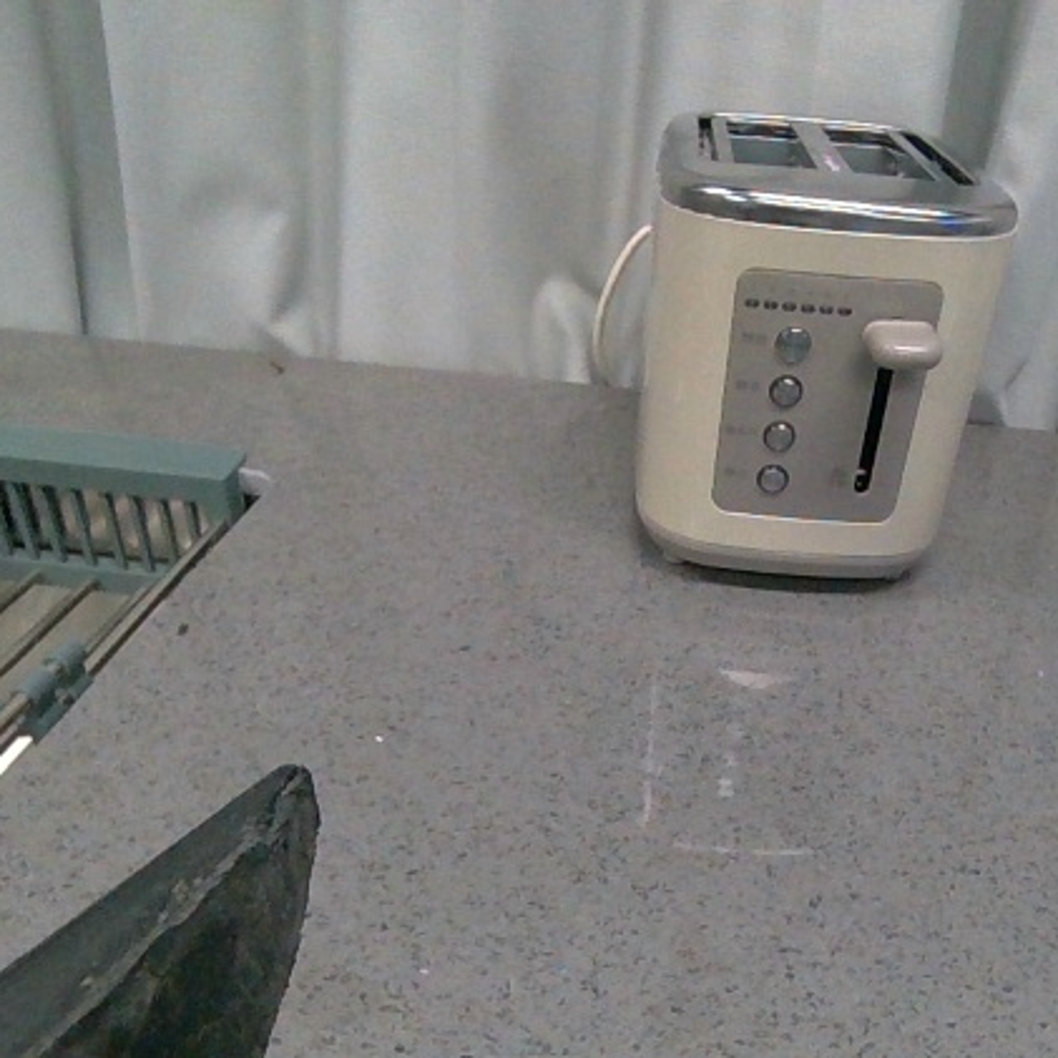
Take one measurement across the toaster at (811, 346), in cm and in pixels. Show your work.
Actual size ~ 14.1 cm
Edge pixels: (649, 333), (977, 361)
Size in the image = sqrt((977 - 649)**2 + (361 - 333)**2) = 329 px
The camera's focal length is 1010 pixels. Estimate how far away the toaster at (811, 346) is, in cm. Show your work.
Depth = focal length * actual size / size in the image = 1010 * 14.1 / 329 = 43.3 cm
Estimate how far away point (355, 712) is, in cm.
40.0
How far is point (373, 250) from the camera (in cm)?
68.3
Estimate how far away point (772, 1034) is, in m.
0.29
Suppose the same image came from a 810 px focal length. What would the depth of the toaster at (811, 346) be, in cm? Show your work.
Depth = focal length * actual size / size in the image = 810 * 14.1 / 329 = 34.7 cm
